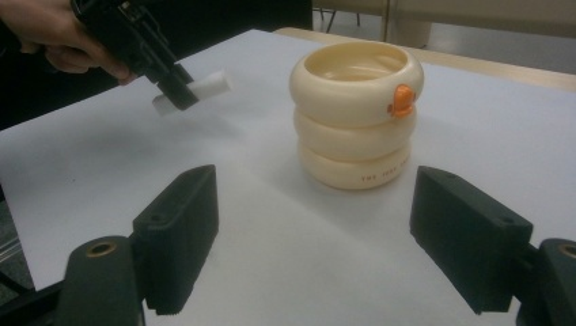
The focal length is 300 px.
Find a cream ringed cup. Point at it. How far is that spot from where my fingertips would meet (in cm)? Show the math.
Where the fingertips would meet: at (310, 180), depth ≈ 11.2 cm
Cream ringed cup: at (356, 112), depth ≈ 20.3 cm
Ahead = object depth − fingertip depth = 20.3 − 11.2 = 9.1 cm
Right of the fingertips ≈ 3.9 cm
Down from the fingertips ≈ -4.1 cm
Total distance = √(ahead² + right² + down²) = √(9.1² + 3.9² + (-4.1)²) = 10.7 cm
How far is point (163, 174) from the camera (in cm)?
30.9
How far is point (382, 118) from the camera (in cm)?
20.7
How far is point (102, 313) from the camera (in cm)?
4.6
